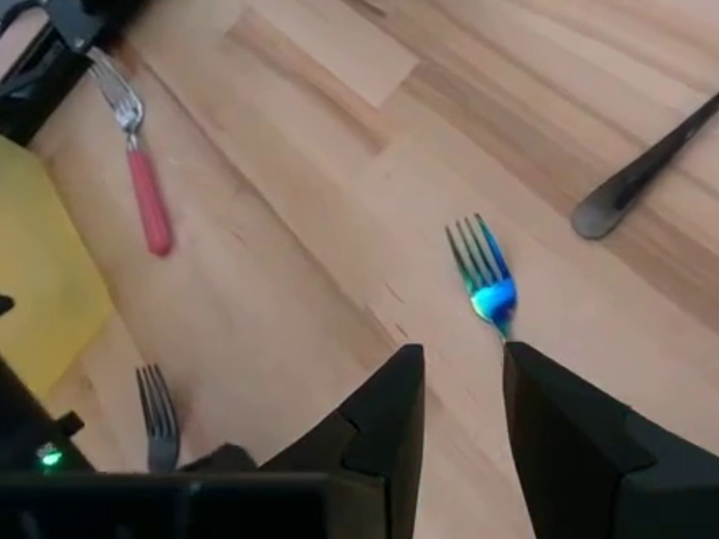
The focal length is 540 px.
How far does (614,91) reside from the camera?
264 millimetres

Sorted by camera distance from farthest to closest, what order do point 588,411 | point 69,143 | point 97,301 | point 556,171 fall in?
1. point 69,143
2. point 97,301
3. point 556,171
4. point 588,411

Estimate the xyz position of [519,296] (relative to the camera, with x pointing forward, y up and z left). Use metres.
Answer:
(0.260, -0.014, -0.080)

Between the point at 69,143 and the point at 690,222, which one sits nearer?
the point at 690,222

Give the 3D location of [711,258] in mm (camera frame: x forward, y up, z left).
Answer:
(220, 5, -156)

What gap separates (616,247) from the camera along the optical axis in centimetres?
24.3

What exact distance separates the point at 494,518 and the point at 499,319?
9.2cm

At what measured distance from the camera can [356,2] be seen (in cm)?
37.9

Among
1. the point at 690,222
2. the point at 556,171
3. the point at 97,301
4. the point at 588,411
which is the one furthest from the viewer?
the point at 97,301

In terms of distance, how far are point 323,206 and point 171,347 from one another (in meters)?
0.142

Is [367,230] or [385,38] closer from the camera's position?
[367,230]

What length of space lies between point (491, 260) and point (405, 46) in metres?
0.163

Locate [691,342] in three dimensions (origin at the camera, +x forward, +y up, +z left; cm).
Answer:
(21.5, -3.2, -14.4)

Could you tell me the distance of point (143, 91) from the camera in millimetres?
477

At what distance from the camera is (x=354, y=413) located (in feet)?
0.244

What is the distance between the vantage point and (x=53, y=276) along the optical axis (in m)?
0.383

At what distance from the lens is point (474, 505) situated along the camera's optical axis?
24.4 cm

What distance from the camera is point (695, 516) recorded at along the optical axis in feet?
0.144

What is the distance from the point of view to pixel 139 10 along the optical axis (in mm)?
517

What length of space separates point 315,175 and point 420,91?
8.6cm

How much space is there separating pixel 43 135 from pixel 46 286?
9.23 inches

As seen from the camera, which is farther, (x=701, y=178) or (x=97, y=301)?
(x=97, y=301)

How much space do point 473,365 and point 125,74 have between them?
415 mm
